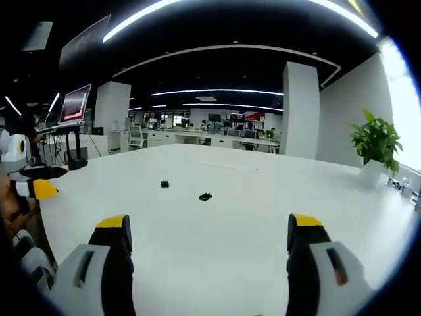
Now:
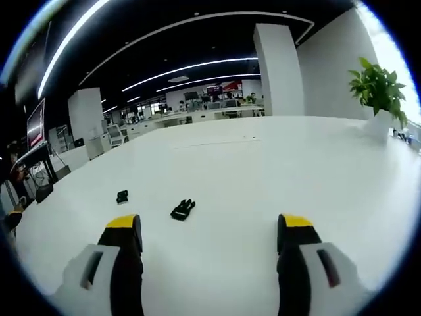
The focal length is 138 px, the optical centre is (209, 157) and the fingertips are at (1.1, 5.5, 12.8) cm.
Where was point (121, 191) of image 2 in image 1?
[163, 181]
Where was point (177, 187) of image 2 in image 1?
[201, 186]
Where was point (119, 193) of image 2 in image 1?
[161, 182]
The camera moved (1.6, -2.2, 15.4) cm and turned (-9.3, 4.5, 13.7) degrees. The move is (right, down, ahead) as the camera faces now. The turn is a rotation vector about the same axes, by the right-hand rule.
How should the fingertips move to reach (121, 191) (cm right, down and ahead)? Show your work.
Same point in image 1: (163, 181)
Lens distortion: too large to triangulate
Depth by eye ≈ 21.0 cm
Right of the camera ≈ -16.3 cm
Down from the camera ≈ 6.4 cm
From the fingertips = (right, down, depth) - fingertips = (-16.3, 6.4, 21.0) - (1.1, 5.5, 12.8) = (-17.4, 0.9, 8.2) cm
Is that point where the fingertips would close? no
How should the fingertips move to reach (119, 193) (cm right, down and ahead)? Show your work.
Same point in image 1: (161, 182)
Lens distortion: too large to triangulate
Depth by eye ≈ 20.5 cm
Right of the camera ≈ -16.4 cm
Down from the camera ≈ 6.6 cm
From the fingertips = (right, down, depth) - fingertips = (-16.4, 6.6, 20.5) - (1.1, 5.5, 12.8) = (-17.5, 1.1, 7.7) cm
Is that point where the fingertips would close? no
